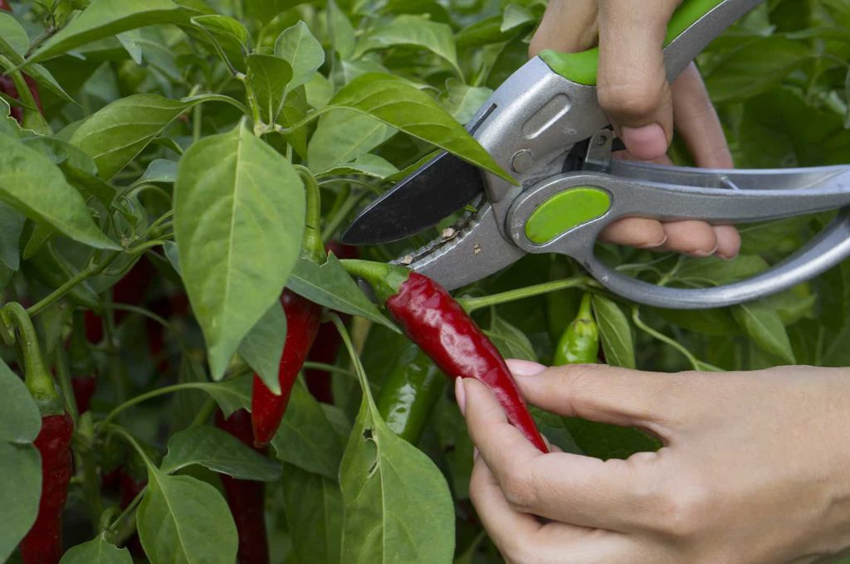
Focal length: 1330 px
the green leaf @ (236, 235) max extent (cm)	8
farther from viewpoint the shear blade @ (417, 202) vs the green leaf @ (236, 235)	shear blade
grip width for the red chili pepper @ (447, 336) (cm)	2
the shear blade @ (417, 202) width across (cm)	2
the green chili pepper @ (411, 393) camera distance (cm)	59
